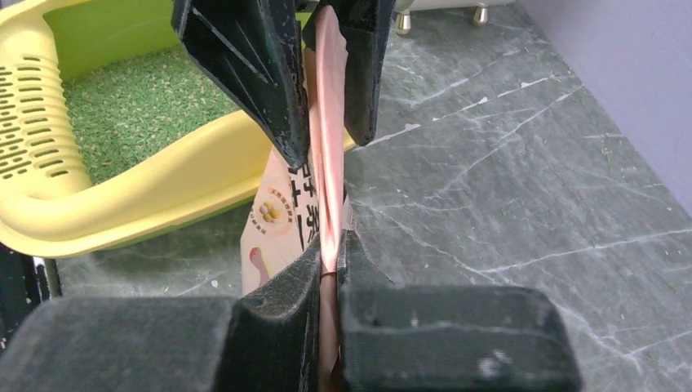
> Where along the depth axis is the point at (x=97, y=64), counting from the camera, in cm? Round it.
Approx. 42 cm.
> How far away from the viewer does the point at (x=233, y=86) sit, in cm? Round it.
Approx. 16 cm.
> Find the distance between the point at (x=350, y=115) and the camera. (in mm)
Approx. 195 mm.
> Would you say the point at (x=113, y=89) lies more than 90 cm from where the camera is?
No.
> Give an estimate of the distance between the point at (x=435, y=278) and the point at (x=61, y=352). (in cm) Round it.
Approx. 39 cm.
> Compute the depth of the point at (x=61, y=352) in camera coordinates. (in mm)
Approx. 31 mm.
